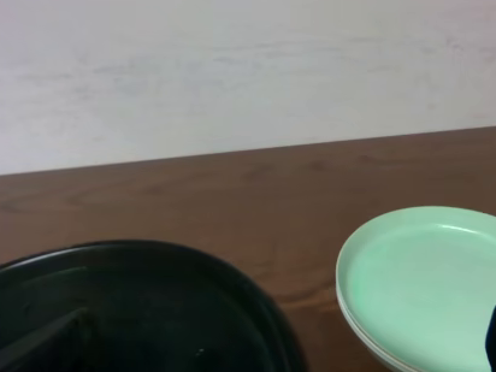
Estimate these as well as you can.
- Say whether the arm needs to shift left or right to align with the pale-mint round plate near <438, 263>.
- From what I can see, right.
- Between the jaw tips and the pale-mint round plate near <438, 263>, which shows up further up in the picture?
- In the picture, the pale-mint round plate near <438, 263> appears further up.
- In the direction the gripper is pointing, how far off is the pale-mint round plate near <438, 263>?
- 22.5 centimetres.
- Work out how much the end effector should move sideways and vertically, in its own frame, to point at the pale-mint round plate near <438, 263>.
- Shift 13.6 centimetres right and 12.9 centimetres down.
